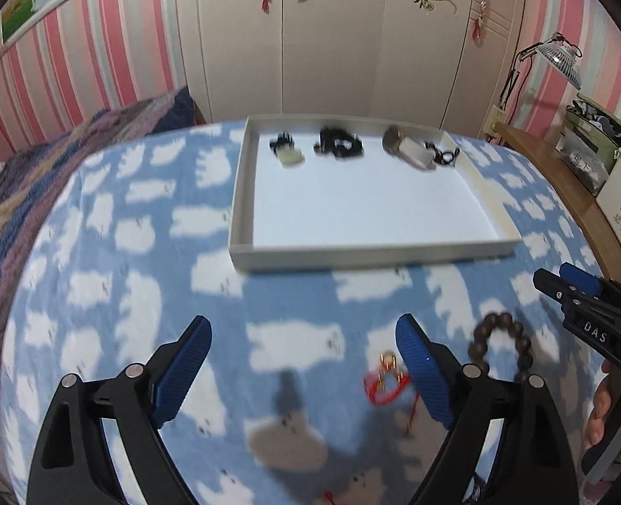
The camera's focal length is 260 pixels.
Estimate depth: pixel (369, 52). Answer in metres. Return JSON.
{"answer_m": 0.801}
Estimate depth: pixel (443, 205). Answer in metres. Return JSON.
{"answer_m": 0.299}
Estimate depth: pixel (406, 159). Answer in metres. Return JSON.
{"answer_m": 0.343}
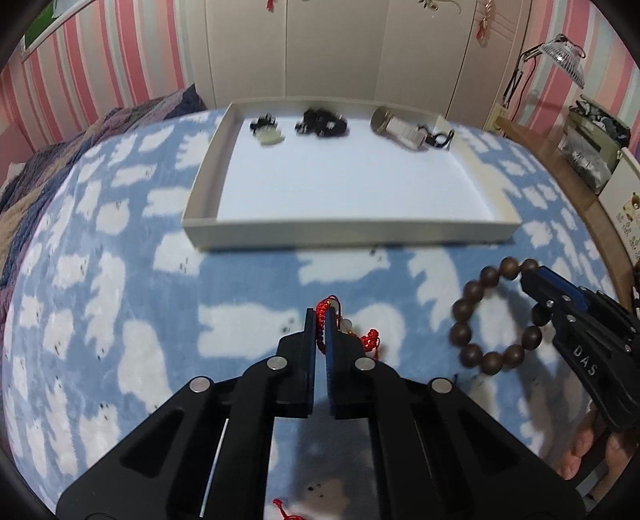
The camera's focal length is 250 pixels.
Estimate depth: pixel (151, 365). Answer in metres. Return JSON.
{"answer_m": 0.135}
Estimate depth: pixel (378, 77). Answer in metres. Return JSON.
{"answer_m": 0.856}
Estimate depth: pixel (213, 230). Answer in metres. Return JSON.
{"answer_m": 0.170}
